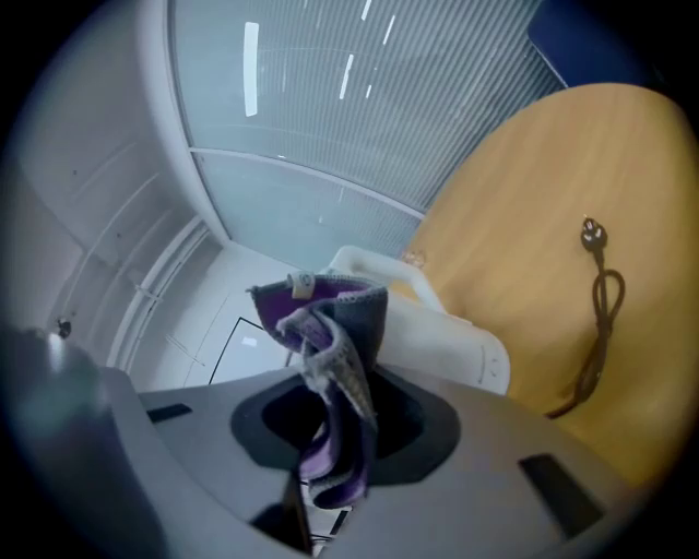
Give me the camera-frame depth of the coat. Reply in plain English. There isn't a coat in this view.
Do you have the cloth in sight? Yes.
